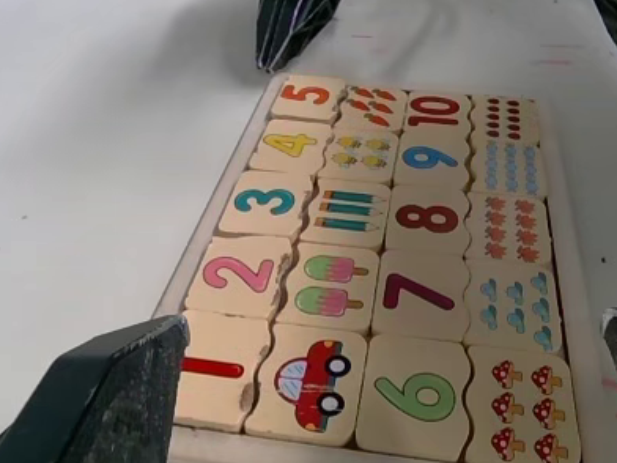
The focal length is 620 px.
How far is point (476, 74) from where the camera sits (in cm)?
30.6

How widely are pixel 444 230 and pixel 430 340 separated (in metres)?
0.05

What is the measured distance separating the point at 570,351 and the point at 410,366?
4.8 cm

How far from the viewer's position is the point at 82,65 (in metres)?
0.32

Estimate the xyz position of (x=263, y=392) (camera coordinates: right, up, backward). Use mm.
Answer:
(-12, -43, -165)

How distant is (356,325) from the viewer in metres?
0.18

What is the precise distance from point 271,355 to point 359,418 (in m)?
0.03

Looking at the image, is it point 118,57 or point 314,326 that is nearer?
point 314,326

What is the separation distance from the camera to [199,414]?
0.16m

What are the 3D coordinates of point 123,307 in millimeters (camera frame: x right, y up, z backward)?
(-56, -24, -192)

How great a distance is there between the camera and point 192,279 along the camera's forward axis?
0.657 ft

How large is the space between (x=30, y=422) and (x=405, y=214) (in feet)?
0.56

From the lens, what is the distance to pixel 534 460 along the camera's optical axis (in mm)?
149

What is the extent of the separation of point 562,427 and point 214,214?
13.4cm

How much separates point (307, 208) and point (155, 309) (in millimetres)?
65

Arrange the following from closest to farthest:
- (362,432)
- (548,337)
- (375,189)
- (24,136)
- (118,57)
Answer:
(362,432) → (548,337) → (375,189) → (24,136) → (118,57)

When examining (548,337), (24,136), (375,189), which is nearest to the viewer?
(548,337)

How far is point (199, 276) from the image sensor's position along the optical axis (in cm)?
20.1

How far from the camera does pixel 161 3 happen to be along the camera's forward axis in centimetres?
37.9

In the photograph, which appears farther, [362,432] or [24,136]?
[24,136]

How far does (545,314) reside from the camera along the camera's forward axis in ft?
0.61

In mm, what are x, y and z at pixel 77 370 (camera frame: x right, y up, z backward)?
(-26, -16, -71)

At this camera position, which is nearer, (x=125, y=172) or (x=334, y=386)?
(x=334, y=386)
